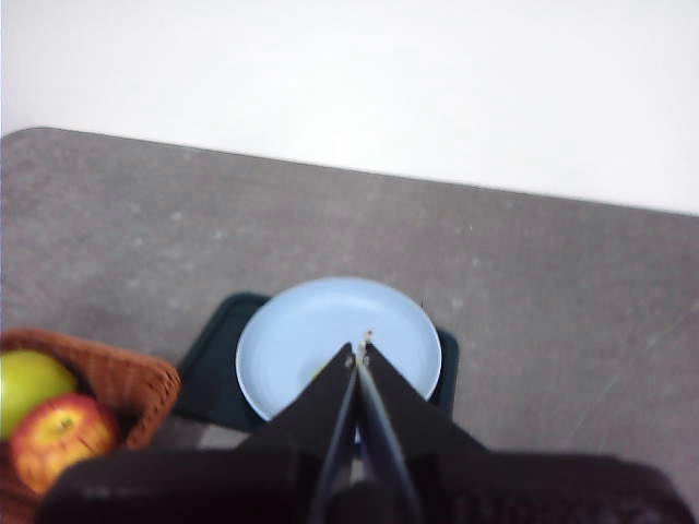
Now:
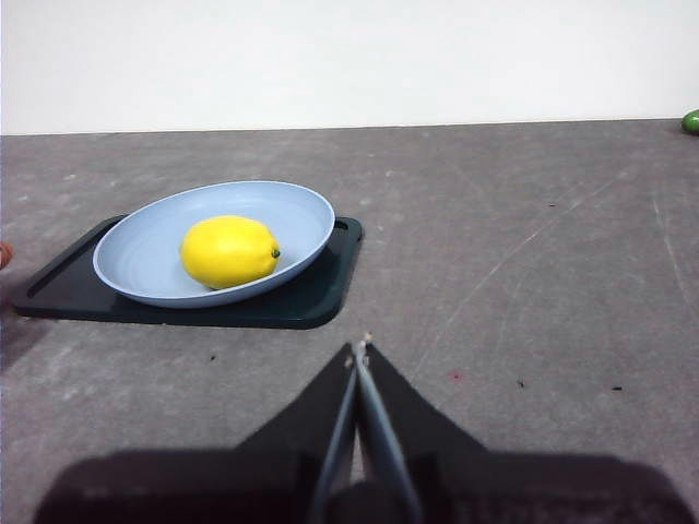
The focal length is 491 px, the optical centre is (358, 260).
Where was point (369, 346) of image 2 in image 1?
on the gripper
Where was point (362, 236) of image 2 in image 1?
[457, 357]
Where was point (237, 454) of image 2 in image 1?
on the gripper
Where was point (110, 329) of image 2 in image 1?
hidden
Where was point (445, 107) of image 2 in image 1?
[530, 177]
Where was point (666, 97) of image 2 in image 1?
out of view
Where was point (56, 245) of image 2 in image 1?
[184, 318]
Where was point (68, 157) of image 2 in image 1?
[167, 184]
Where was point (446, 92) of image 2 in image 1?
[534, 164]
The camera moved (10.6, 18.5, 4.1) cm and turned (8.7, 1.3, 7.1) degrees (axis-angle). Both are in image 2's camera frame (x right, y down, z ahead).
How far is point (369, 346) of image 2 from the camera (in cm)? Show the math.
In image 1: it moves with the camera, so can't triangulate
Depth ~ 13.1 cm
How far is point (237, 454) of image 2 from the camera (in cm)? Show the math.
In image 1: it moves with the camera, so can't triangulate
Depth ~ 5.8 cm
